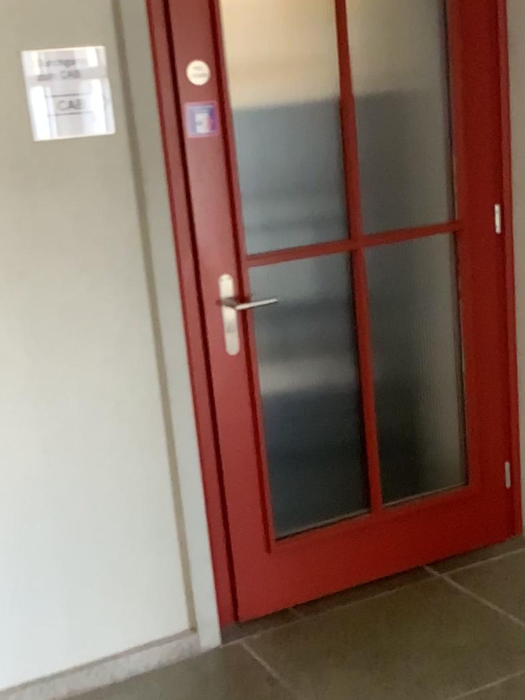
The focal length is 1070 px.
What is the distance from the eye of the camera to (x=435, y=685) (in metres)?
2.81

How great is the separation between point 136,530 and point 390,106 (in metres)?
1.64

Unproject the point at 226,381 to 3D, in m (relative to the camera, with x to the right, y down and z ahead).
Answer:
(-0.11, 0.09, 3.10)

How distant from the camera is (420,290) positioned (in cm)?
383

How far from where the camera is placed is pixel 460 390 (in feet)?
11.9

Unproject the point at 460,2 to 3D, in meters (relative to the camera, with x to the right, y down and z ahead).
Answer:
(0.60, -1.05, 3.28)

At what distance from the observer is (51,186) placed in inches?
108

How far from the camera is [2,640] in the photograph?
288cm

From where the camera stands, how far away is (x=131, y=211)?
2.84 m

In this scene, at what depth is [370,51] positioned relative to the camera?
11.1 feet

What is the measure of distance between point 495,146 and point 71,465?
164 cm

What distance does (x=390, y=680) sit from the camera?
9.35 ft

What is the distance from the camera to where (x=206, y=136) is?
2.96 m

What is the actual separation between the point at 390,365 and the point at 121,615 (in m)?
1.39

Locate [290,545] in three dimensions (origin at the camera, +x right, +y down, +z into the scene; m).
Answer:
(0.09, 0.61, 3.31)
